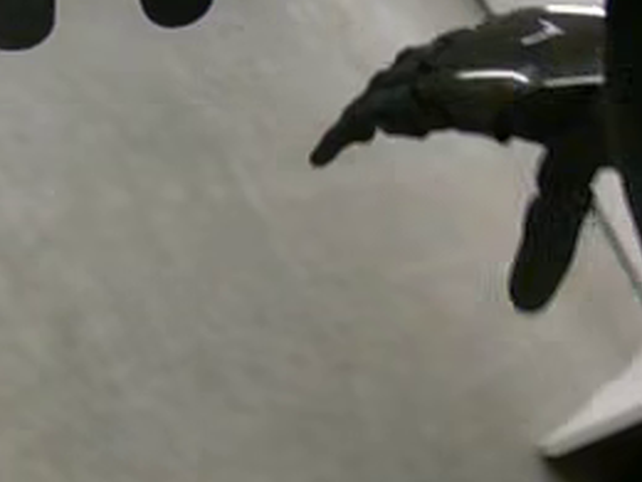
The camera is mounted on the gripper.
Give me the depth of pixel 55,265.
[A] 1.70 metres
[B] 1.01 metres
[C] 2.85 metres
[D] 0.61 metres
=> [B] 1.01 metres
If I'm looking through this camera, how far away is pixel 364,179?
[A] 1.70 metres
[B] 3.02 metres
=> [A] 1.70 metres
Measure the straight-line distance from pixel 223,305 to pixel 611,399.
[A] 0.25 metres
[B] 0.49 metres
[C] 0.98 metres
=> [C] 0.98 metres
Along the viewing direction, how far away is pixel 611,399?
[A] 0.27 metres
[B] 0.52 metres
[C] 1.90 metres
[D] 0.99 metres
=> [C] 1.90 metres
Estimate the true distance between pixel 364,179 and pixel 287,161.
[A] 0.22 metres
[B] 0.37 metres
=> [A] 0.22 metres
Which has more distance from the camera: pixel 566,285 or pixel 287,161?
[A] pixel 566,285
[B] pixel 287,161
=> [A] pixel 566,285
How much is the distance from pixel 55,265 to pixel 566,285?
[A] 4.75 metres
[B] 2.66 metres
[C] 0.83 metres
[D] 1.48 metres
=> [D] 1.48 metres
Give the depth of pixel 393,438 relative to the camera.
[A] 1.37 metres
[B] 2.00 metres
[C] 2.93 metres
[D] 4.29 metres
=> [A] 1.37 metres
